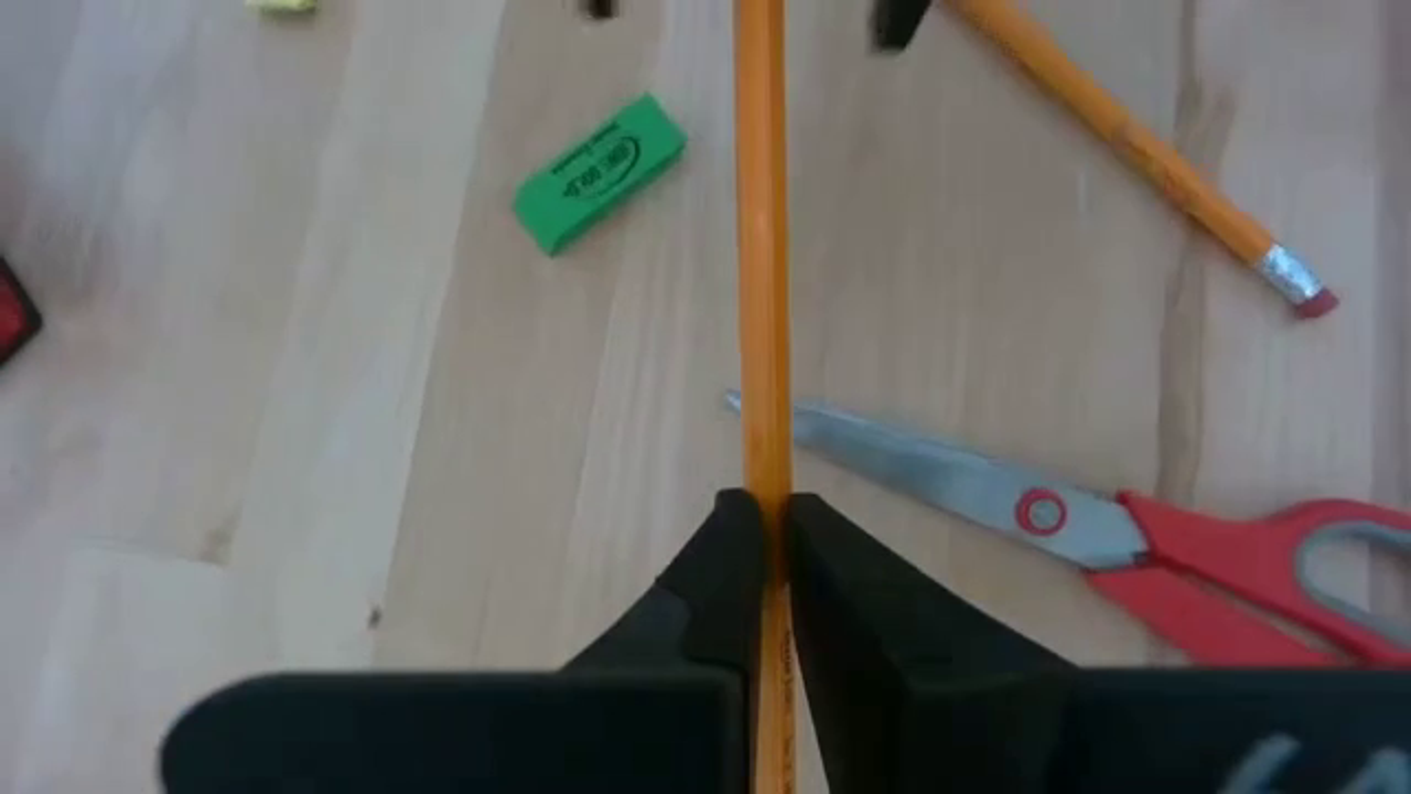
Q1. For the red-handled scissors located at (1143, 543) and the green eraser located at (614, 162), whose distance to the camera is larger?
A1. green eraser

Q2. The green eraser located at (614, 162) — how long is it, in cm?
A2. 4.8

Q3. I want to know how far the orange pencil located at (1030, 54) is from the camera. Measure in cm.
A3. 18.6

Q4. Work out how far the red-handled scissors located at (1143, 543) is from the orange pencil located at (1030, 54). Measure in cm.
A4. 12.7

